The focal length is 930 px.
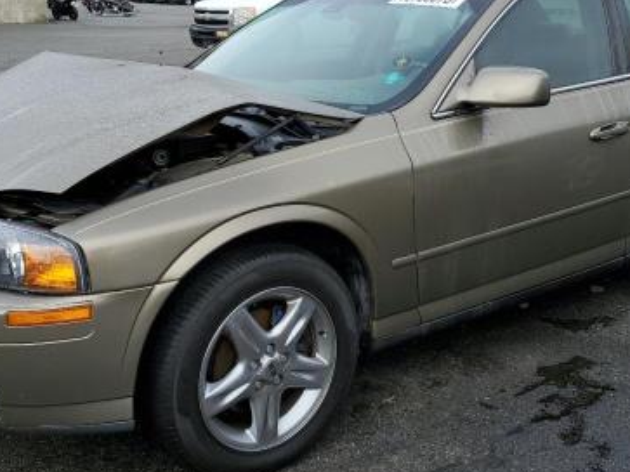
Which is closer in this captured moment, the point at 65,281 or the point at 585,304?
the point at 65,281

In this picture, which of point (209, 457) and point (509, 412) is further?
point (509, 412)

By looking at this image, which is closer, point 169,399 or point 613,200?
point 169,399

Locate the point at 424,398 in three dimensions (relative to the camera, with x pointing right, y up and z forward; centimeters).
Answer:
(40, -60, 343)

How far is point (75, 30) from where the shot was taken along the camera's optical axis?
97.1 ft

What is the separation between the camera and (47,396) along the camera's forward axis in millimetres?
2530

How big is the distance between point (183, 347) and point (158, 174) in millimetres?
568

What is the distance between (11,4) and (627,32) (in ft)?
105

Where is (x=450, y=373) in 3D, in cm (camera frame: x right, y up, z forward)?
(53, -54, 364)

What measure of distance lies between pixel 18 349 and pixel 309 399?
37.6 inches

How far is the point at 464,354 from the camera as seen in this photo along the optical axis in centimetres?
382

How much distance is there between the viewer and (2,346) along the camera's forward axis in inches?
96.7

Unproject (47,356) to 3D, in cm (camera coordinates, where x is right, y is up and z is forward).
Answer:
(-71, -32, 248)

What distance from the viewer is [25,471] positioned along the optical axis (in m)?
2.95

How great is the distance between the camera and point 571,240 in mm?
3696

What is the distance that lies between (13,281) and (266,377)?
0.80 metres

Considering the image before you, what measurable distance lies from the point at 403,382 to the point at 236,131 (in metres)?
1.17

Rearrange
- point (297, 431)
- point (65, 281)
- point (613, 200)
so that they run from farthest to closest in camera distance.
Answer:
point (613, 200)
point (297, 431)
point (65, 281)

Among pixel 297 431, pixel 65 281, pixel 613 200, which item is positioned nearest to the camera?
pixel 65 281

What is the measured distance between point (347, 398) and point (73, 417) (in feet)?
3.82

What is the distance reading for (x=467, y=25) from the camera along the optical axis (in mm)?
3440

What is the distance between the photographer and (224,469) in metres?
2.80

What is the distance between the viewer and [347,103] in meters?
3.31
